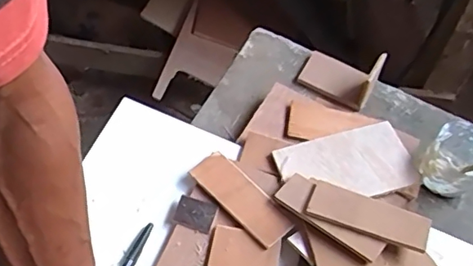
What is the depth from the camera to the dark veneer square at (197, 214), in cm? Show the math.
Opposite edges: (175, 208), (213, 220)
Physical size across the line of sight ≈ 3.9 cm
Size in the image = √((213 - 175)² + (220 - 208)²) = 40 px
Focal length ≈ 520 px
Depth = focal length × physical size / size in the image = 520 × 3.9 / 40 = 50.7 cm
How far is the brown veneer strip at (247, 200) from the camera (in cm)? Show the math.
Opposite edges: (202, 160), (282, 238)
Physical size across the line of sight ≈ 11.1 cm
Size in the image = √((282 - 202)² + (238 - 160)²) = 112 px
Depth = focal length × physical size / size in the image = 520 × 11.1 / 112 = 51.5 cm
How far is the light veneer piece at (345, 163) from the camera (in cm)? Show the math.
Opposite edges: (282, 180), (406, 149)
Physical size across the line of sight ≈ 13.2 cm
Size in the image = √((406 - 282)² + (180 - 149)²) = 128 px
Depth = focal length × physical size / size in the image = 520 × 13.2 / 128 = 53.6 cm
